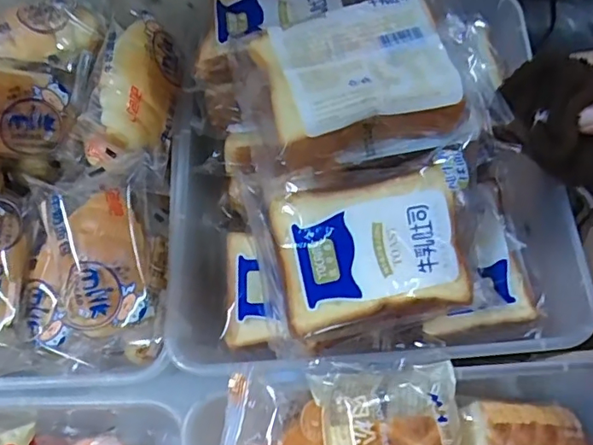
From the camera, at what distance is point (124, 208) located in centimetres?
33.5

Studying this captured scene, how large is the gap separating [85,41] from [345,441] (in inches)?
11.95

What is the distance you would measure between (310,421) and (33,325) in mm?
187

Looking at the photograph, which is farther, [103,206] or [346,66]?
[103,206]

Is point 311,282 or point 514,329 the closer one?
point 311,282

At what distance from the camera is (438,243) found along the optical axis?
304 mm

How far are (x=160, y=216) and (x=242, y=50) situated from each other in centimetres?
14.2

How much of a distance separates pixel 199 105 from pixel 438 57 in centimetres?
16.8

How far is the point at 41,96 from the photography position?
13.59 inches

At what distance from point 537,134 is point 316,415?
20.5 centimetres

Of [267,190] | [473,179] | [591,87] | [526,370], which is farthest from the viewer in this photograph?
[267,190]

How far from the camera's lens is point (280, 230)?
0.32 m

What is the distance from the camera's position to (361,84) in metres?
0.29

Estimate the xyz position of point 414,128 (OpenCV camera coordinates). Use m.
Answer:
(0.066, -0.052, 0.303)

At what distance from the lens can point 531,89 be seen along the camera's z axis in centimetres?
30.3

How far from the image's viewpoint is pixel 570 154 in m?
0.29

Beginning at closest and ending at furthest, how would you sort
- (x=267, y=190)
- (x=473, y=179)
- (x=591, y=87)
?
(x=591, y=87), (x=473, y=179), (x=267, y=190)

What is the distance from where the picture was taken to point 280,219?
1.027 feet

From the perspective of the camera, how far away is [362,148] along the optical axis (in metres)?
0.31

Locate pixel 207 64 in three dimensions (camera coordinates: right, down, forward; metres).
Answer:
(-0.058, -0.103, 0.359)

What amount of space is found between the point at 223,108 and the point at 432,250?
0.18 metres

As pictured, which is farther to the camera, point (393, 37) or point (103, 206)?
point (103, 206)

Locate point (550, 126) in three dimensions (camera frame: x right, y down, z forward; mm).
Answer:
(141, -53, 299)
